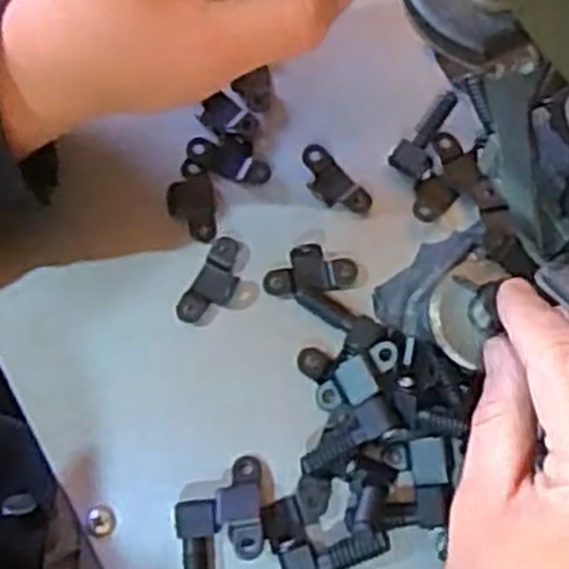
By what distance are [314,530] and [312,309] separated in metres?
0.075

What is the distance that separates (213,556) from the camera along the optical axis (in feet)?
1.030

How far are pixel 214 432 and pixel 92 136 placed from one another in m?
0.123

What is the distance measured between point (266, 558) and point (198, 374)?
2.62 inches

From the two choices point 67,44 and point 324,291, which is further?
point 324,291

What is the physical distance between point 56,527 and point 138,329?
34.2cm

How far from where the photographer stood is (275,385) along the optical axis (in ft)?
1.076

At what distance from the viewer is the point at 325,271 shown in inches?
13.20

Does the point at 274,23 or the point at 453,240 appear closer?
the point at 274,23

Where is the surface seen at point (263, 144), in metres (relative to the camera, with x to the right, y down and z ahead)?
(-0.008, -0.056, 0.350)

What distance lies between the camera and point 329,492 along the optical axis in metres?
0.316

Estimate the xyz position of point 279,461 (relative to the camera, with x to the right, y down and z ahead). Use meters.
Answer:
(-0.001, 0.061, 0.322)

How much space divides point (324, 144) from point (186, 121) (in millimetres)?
55

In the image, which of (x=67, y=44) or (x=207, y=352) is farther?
(x=207, y=352)

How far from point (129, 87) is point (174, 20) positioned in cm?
2.8

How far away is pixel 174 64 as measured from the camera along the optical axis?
25.8 centimetres

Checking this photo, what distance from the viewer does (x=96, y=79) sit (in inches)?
10.59

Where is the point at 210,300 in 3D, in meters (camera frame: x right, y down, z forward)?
(-0.027, 0.005, 0.335)

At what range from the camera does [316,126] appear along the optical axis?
354mm

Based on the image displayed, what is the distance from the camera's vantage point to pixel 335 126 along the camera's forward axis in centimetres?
35.5

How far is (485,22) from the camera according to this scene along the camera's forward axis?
0.450 ft
